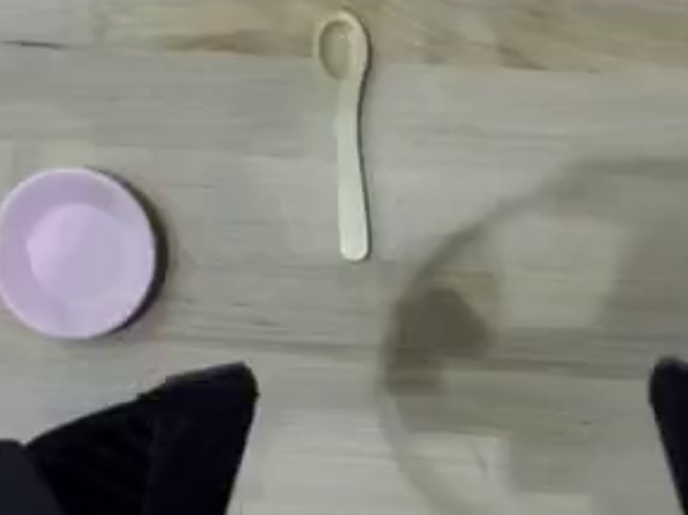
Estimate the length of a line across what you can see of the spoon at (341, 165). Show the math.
Real size: about 10.9 cm
Edges: (341, 10), (341, 255)
Size in the image = 255 - 10 = 245 px
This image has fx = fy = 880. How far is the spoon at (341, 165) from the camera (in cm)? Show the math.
Depth = focal length * real size / size in the image = 880 * 10.9 / 245 = 39.2 cm
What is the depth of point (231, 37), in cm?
40.0
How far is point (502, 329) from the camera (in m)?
0.402
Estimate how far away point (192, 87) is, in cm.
40.3
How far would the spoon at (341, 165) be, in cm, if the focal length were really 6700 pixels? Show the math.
Depth = focal length * real size / size in the image = 6700 * 10.9 / 245 = 298.1 cm
